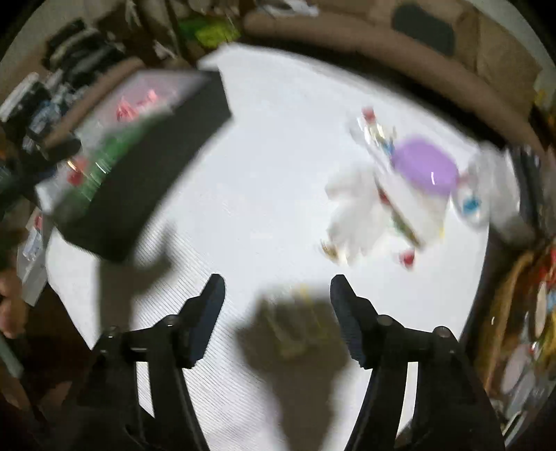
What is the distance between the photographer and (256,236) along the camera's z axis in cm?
28.6

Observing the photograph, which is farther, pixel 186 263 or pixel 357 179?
pixel 357 179

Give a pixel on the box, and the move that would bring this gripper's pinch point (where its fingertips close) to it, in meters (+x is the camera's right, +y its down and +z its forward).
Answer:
(146, 146), offset (-0.170, -0.138, 0.103)

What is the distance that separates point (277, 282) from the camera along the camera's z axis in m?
0.260

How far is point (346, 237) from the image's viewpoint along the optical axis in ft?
0.913

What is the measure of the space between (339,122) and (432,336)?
38.7 cm

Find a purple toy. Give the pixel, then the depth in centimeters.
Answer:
[426,167], 27.8 centimeters

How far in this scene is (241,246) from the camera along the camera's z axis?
28.1 centimetres

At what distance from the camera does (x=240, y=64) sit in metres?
0.472

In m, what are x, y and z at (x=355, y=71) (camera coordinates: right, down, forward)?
(0.382, -0.723, 0.778)

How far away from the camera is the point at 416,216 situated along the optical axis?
247mm

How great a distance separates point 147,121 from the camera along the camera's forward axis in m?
0.212

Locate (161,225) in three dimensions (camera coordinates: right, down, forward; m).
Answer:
(-0.177, 0.004, 0.300)

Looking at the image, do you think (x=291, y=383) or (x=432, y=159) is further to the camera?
(x=432, y=159)

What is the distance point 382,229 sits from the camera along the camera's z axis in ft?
0.916

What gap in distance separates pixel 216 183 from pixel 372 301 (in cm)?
28.2

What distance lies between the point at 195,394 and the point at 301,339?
0.167 metres

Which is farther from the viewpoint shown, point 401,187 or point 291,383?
point 401,187

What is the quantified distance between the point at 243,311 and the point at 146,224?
0.208 metres
